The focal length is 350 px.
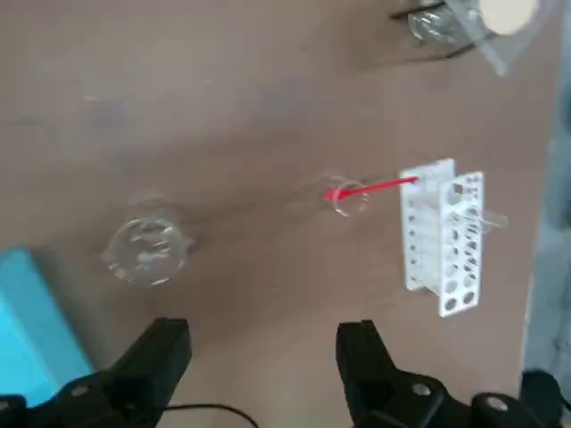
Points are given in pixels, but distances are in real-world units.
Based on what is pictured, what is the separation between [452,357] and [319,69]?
0.633 m

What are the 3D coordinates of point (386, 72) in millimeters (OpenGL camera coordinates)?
(141, 207, -491)

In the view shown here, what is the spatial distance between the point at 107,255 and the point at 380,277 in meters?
0.427

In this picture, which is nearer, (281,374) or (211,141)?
(211,141)

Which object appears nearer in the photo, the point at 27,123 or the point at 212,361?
the point at 27,123

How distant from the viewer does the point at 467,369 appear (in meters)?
0.747

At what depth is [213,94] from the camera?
0.430 meters

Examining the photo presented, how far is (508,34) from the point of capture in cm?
38.4

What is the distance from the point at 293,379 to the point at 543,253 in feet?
6.078

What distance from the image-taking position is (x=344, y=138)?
1.644 ft

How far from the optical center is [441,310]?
53.4 cm

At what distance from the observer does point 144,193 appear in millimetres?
440

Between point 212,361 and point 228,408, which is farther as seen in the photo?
point 228,408

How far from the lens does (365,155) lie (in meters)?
0.519

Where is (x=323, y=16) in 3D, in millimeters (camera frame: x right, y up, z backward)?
(45, 260, -443)

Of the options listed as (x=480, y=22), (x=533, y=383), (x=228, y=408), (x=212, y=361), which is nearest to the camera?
(x=480, y=22)

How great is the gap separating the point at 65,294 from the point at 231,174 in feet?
0.880

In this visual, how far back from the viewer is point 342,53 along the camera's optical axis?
0.464m

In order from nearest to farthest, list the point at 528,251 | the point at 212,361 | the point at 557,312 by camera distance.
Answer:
the point at 212,361 < the point at 528,251 < the point at 557,312

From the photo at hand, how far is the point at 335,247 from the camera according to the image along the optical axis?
551 mm

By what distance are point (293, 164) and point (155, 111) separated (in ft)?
0.628

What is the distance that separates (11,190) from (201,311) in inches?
11.11

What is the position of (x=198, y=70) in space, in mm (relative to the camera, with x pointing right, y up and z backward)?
(-109, 179, -418)
